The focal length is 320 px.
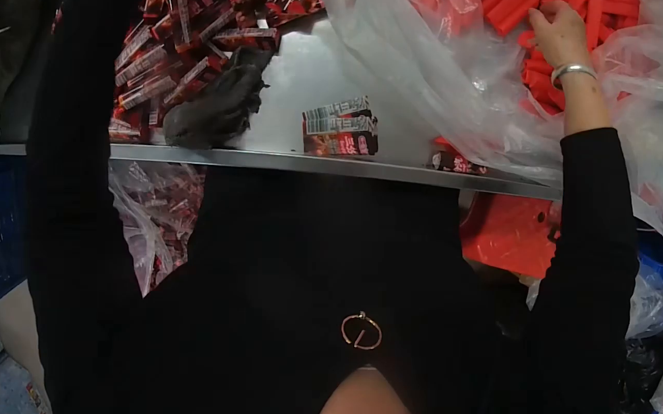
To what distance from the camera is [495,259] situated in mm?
611

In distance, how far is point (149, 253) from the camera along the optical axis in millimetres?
832

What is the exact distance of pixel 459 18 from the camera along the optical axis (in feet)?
0.985

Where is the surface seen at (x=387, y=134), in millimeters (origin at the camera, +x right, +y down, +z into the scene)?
(70, -93, 397)

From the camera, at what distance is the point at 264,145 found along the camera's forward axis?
38.9 centimetres

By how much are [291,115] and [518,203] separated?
1.660ft

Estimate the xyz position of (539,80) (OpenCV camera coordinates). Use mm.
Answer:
(285, -183, 352)

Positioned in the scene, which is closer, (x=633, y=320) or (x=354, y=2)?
(x=354, y=2)

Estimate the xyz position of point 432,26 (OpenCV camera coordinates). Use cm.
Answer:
(11.3, -22.2, 32.8)

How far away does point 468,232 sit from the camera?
0.679 m

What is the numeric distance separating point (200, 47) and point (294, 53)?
0.395ft

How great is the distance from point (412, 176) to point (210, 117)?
267 millimetres

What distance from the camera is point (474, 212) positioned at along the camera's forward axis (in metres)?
0.657

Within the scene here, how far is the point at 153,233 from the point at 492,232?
883 millimetres

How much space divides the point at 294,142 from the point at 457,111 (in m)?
0.198

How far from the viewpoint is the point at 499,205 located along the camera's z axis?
23.56 inches

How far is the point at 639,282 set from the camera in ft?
1.500

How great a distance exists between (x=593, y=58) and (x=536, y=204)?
1.255 feet

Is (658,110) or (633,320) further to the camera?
(633,320)

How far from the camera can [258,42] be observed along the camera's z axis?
13.54 inches
